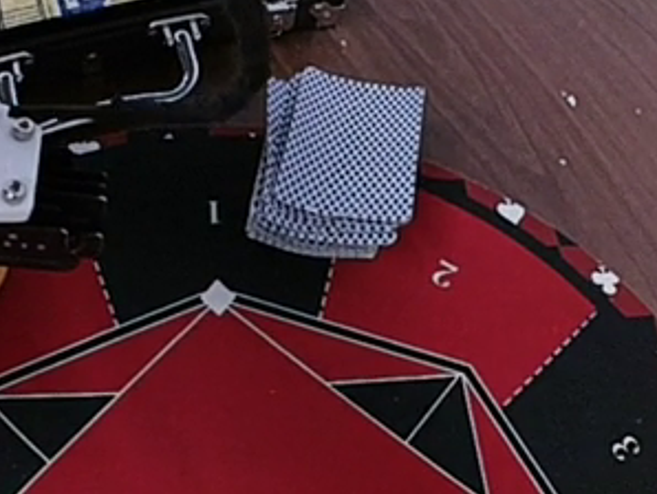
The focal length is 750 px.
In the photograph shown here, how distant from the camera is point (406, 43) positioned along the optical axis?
1.441 feet

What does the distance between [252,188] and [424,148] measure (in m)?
0.096

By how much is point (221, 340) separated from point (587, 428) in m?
0.165

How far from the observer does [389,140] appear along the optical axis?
1.145 feet

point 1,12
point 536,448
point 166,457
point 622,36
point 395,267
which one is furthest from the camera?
point 622,36

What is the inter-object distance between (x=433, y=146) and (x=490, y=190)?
39 mm

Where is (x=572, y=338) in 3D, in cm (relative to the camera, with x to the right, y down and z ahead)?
(11.4, 4.2, 33.7)

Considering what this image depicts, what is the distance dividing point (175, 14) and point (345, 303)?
179 mm

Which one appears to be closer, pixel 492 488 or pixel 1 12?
pixel 492 488

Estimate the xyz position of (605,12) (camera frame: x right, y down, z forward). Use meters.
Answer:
(0.197, -0.172, 0.499)

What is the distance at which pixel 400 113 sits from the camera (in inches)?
14.12

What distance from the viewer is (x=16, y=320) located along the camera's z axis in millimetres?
302

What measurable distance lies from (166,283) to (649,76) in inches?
13.63

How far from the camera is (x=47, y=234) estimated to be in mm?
202

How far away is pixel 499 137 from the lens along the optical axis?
407mm

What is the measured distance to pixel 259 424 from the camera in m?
0.293

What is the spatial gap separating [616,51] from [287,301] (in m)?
0.303

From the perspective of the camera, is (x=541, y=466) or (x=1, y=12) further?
(x=1, y=12)

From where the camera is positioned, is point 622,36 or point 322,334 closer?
point 322,334

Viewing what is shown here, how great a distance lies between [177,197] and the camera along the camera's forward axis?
0.349 metres

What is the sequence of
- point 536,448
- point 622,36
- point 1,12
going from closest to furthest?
1. point 536,448
2. point 1,12
3. point 622,36

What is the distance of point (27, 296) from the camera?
1.014ft

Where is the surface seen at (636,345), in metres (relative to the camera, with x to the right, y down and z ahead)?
(0.149, 0.047, 0.341)
